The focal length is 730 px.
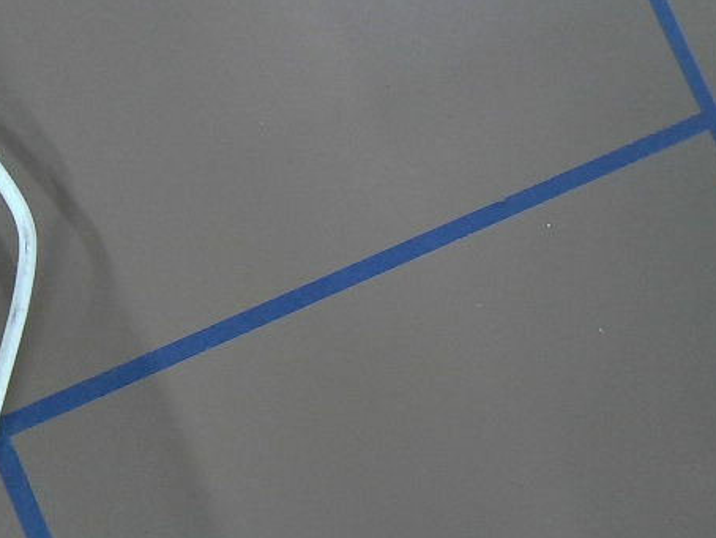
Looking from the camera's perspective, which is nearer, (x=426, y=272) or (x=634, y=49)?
(x=426, y=272)

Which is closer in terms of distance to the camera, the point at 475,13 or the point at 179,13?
the point at 179,13

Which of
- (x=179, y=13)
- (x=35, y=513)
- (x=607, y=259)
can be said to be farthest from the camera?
(x=607, y=259)

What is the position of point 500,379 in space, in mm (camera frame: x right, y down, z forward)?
(72, 56, 375)

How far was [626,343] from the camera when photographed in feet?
1.28

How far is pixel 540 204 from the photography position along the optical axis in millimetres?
388

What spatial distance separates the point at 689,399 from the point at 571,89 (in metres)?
0.18

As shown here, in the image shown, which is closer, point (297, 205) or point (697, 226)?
point (297, 205)

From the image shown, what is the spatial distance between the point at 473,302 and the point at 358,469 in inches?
4.01

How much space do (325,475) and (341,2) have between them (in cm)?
24.0

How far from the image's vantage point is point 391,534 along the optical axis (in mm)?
358

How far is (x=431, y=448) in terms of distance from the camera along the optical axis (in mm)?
365

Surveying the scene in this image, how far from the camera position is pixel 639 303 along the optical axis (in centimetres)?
39.3

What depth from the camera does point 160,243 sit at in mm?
352

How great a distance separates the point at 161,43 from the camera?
1.186 feet

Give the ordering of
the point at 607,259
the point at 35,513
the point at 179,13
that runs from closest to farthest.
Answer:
the point at 35,513 < the point at 179,13 < the point at 607,259

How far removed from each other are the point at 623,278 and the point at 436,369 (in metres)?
0.11

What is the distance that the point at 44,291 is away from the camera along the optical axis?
341mm

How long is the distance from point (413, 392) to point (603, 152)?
165mm

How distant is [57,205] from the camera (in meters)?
0.34

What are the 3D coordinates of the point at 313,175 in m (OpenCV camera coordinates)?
(-0.023, -0.047, 0.368)

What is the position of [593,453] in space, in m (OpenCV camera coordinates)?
(0.121, 0.095, 0.380)

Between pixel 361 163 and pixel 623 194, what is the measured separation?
0.469 feet
